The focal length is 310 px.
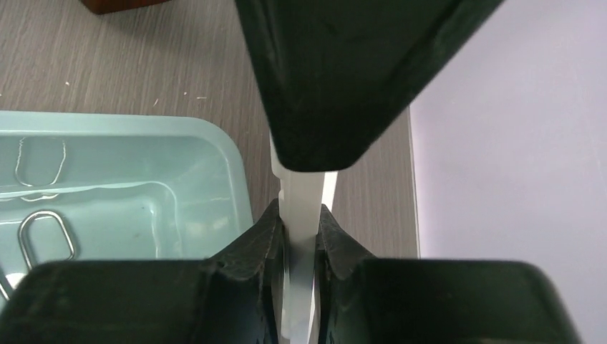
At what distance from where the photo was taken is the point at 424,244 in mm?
514

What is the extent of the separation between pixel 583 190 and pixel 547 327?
45.9cm

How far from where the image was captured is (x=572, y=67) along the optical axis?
1.313 feet

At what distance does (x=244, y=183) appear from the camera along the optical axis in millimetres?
192

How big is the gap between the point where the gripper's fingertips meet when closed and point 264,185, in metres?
0.220

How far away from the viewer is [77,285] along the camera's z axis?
32 mm

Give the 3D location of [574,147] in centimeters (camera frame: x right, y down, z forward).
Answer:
(33.7, -3.2, 38.3)

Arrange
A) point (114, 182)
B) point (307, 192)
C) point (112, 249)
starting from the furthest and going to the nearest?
point (112, 249)
point (114, 182)
point (307, 192)

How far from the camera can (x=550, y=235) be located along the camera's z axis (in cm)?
38.5

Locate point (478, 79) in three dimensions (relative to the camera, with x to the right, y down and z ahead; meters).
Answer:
(0.283, -0.152, 0.501)

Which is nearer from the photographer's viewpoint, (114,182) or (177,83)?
(114,182)

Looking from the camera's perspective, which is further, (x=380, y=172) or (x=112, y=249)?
(x=380, y=172)

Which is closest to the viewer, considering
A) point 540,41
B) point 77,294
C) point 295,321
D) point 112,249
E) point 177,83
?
point 77,294

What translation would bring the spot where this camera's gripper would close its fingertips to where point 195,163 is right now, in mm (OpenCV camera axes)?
(-72, -23, 60)

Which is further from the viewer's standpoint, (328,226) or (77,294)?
(328,226)

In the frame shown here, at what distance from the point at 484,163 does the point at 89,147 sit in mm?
493

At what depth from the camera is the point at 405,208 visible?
20.06 inches

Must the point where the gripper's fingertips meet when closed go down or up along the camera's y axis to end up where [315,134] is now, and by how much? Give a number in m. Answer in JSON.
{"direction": "up", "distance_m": 0.024}

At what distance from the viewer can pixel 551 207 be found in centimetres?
39.0

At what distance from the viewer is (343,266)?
7.4cm

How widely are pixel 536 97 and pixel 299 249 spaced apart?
473 mm

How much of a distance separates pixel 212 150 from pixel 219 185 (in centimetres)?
2.4

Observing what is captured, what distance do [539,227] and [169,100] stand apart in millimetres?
474

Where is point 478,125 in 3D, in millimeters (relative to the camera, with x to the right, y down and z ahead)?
(274, -75, 486)

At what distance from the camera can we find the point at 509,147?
0.443 m

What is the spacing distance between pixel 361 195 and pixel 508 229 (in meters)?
0.207

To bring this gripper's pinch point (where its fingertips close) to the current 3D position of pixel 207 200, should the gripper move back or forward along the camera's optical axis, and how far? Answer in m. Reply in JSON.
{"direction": "forward", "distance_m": 0.066}
